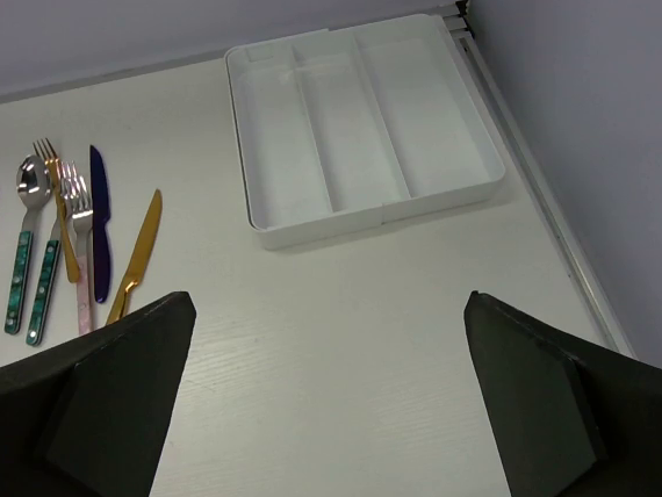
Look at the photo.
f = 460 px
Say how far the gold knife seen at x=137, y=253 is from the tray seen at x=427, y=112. ~36.6cm
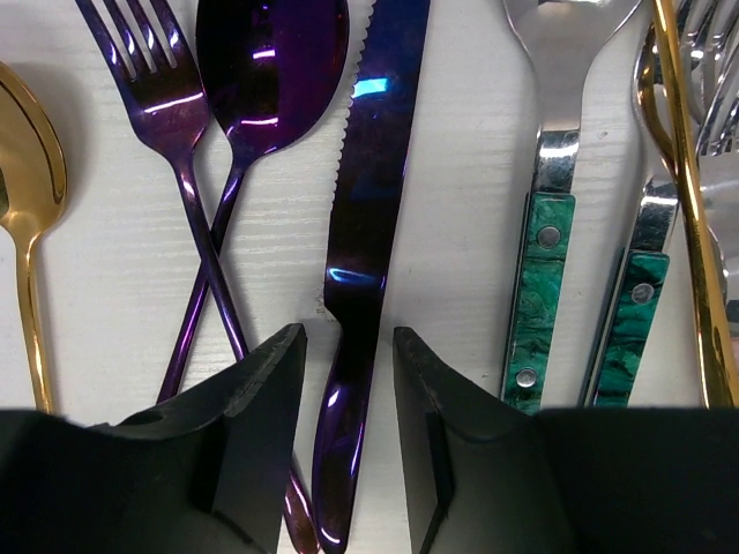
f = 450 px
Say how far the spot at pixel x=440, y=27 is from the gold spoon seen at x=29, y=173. ~11.9cm
